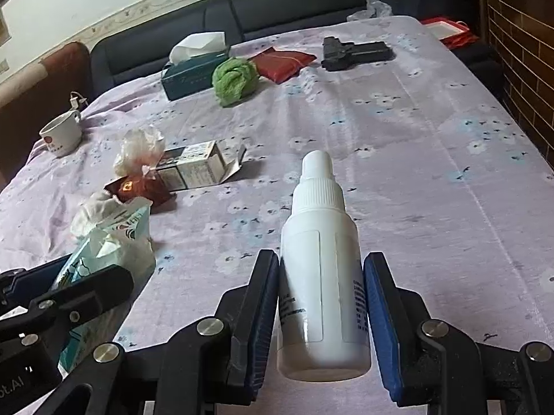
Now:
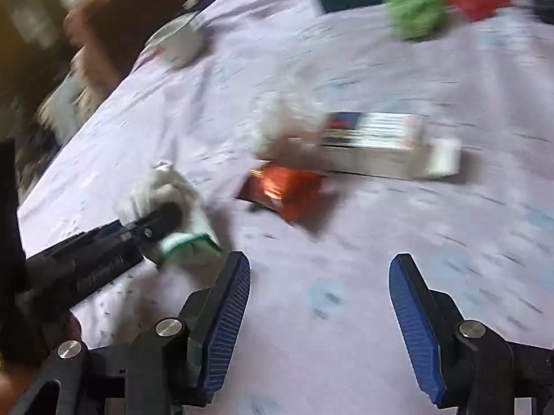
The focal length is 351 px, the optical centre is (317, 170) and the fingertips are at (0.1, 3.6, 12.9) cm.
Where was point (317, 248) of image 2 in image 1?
[157, 233]
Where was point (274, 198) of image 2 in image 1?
[126, 207]
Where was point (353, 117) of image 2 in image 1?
[180, 151]
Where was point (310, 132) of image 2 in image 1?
[150, 163]
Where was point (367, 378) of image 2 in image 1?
[191, 298]
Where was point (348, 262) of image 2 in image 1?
[177, 236]
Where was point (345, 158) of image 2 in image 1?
[176, 179]
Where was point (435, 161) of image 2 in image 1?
[231, 167]
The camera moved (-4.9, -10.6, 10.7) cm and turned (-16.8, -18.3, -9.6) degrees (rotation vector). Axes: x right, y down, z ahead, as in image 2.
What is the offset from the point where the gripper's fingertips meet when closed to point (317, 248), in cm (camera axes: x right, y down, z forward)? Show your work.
Match in image 1: (157, 233)
Lens distortion: noticeable, but triangulation still works here
With the camera's turn undone = (157, 233) rotated by (16.8, 18.3, 9.6) degrees = (280, 112)
Disparity in y = 112 - 248 = -136 px
Pixels from centre = 112 - 170 = -58 px
Depth = (focal length * move down - pixels from centre * move ahead) / disparity = (351 * (-10.6) - (-58) * 10.7) / (-136) = (-3720.6 - (-620.6)) / (-136) = -3100 / (-136) = 22.8 cm
Right of the camera = (x - centre x) * depth / focal length = (317 - 317) * 22.8 / 351 = 0.0 cm
Down from the camera = (y - centre y) * depth / focal length = (248 - 170) * 22.8 / 351 = 5.1 cm
Offset = (right, down, depth) - fingertips = (0.0, 5.1, 22.8) - (0.1, 3.6, 12.9) = (-0.1, 1.5, 9.9) cm
If I closed now, would that point be between the fingertips? no
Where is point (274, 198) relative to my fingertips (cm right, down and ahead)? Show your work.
Match in image 1: (126, 207)
Lens distortion: noticeable, but triangulation still works here
With the camera's turn undone = (126, 207) rotated by (16.8, 18.3, 9.6) degrees = (256, 83)
Disparity in y = 83 - 198 = -115 px
Pixels from centre = 83 - 170 = -87 px
Depth = (focal length * move down - pixels from centre * move ahead) / disparity = (351 * (-10.6) - (-87) * 10.7) / (-115) = (-3720.6 - (-930.9)) / (-115) = -2789.7 / (-115) = 24.3 cm
Right of the camera = (x - centre x) * depth / focal length = (274 - 317) * 24.3 / 351 = -3.0 cm
Down from the camera = (y - centre y) * depth / focal length = (198 - 170) * 24.3 / 351 = 1.9 cm
Offset = (right, down, depth) - fingertips = (-3.0, 1.9, 24.3) - (0.1, 3.6, 12.9) = (-3.1, -1.7, 11.4) cm
If I closed now, would that point be between the fingertips? no
